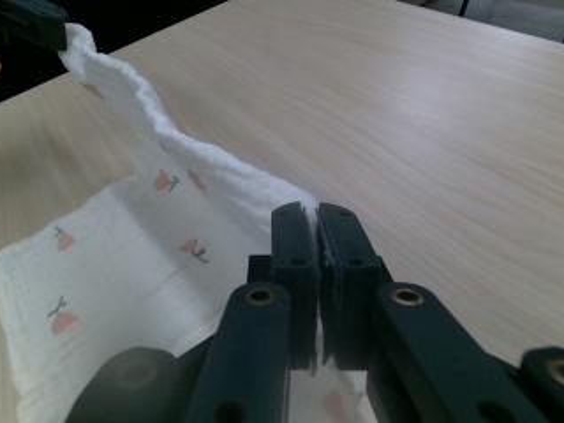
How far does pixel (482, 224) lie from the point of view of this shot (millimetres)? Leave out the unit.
252
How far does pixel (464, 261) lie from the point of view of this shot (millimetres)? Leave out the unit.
237
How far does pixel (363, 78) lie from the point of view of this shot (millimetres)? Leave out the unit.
392
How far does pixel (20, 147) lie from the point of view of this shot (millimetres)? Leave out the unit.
412
